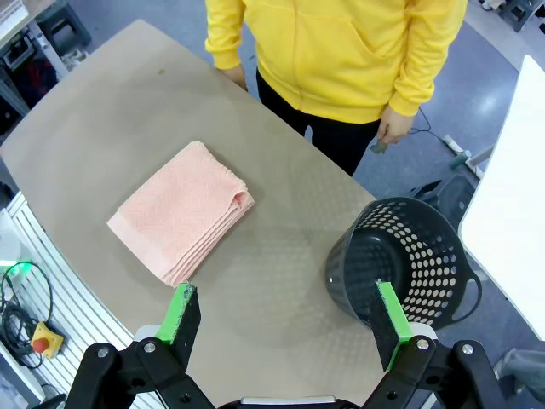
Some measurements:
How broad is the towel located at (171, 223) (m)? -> 0.254 m wide.
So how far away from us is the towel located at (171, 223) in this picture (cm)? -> About 58.9 cm from the camera.
